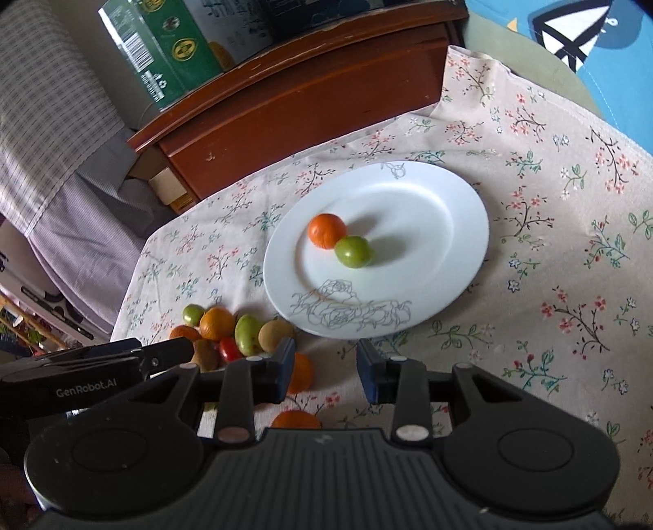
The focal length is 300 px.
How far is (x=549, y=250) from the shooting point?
18.4cm

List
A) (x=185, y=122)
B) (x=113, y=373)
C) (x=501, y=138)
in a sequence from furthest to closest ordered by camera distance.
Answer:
(x=185, y=122) → (x=501, y=138) → (x=113, y=373)

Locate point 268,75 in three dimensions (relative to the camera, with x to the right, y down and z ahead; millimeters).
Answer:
(-65, -237, 302)

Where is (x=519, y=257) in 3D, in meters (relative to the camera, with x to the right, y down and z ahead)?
(0.147, -0.013, 0.192)

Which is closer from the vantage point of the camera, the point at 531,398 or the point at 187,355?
the point at 531,398

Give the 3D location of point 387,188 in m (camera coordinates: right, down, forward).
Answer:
(0.066, -0.088, 0.297)

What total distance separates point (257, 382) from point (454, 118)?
1.281 feet

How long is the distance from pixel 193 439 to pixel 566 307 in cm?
22.0

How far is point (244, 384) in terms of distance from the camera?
0.079 metres

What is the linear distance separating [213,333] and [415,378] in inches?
8.11

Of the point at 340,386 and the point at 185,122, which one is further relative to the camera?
the point at 185,122

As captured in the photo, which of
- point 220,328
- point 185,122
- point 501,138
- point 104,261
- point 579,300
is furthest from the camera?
point 104,261

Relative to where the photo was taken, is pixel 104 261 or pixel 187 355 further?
pixel 104 261

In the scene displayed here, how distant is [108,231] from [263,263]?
0.442 m

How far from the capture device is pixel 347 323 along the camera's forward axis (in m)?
0.212

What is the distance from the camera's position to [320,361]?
0.703ft

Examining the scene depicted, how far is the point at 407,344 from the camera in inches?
7.75

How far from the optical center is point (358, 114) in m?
0.366

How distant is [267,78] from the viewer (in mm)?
314

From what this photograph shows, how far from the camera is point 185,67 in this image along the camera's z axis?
0.282m

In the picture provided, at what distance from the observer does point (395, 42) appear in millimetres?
285

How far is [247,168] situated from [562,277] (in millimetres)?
407

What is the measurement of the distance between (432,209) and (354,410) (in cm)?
18.3
